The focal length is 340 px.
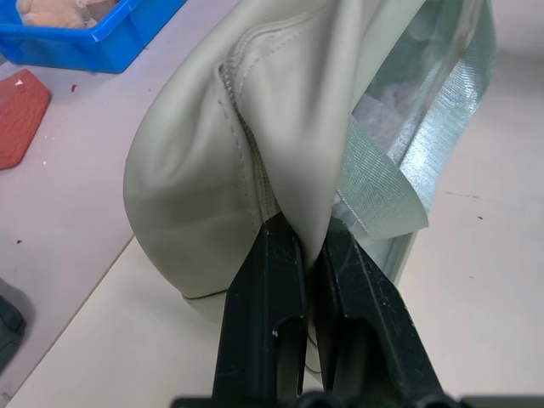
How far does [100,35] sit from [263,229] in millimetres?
383

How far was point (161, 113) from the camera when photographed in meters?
0.09

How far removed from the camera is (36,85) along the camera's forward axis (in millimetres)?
380

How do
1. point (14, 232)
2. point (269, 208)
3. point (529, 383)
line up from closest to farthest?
point (269, 208), point (529, 383), point (14, 232)

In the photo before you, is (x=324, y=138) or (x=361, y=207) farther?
(x=361, y=207)

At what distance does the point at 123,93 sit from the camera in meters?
0.38

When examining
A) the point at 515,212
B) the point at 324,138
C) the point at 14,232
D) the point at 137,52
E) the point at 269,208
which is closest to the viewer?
the point at 324,138

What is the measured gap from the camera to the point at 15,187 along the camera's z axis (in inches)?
13.09

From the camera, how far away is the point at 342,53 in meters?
0.08

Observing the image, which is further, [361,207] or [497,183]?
[497,183]

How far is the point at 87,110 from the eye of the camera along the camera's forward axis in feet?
1.24

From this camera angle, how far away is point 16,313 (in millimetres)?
226

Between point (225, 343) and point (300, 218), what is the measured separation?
0.03m

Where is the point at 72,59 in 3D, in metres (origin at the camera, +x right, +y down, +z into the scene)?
(-0.243, -0.179, 0.404)

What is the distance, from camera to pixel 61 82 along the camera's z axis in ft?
1.38

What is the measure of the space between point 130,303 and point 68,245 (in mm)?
88

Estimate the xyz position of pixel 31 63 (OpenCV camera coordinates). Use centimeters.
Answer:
(-32.2, -19.1, 44.4)

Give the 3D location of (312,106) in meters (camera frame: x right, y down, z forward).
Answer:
(0.009, -0.022, 0.076)

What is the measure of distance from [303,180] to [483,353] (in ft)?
0.56

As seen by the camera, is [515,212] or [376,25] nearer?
[376,25]

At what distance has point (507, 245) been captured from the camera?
20.2cm

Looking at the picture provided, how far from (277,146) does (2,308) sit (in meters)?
0.25
